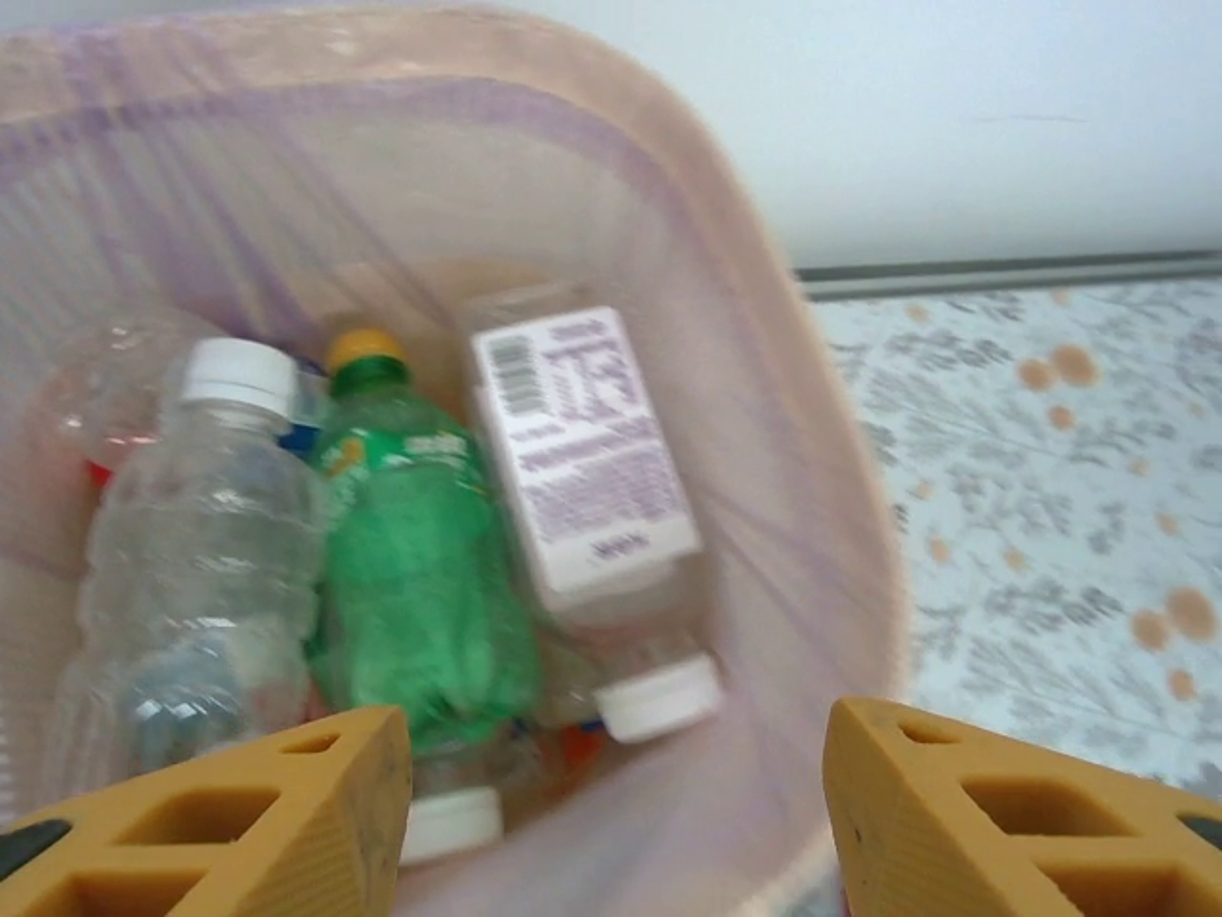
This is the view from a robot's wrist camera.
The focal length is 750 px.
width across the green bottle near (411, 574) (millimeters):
58
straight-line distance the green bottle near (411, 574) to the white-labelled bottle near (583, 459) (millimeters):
66
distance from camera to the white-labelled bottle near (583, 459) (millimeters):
251
